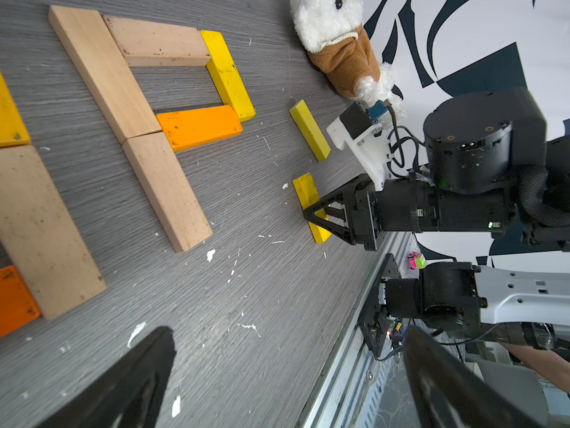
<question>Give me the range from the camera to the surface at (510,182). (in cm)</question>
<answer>around 19.3cm</answer>
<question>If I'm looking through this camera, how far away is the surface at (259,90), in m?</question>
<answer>around 0.319m</answer>
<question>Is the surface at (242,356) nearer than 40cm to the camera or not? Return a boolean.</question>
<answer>true</answer>
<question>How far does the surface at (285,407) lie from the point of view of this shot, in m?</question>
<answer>around 0.253m</answer>
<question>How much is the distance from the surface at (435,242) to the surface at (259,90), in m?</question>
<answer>around 0.639m</answer>
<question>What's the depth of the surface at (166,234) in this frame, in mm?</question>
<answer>around 194mm</answer>
